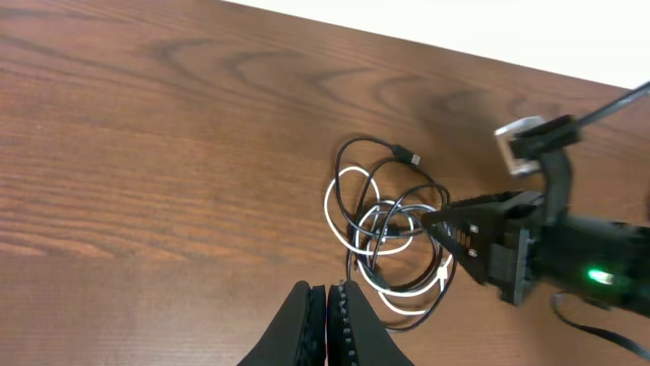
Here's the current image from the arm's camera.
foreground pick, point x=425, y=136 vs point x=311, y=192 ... Point x=311, y=192.
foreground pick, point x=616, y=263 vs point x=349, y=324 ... Point x=349, y=324.
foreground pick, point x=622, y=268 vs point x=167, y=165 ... Point x=622, y=268.
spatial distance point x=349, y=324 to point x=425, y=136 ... 17.5in.
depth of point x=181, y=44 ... 16.6in.
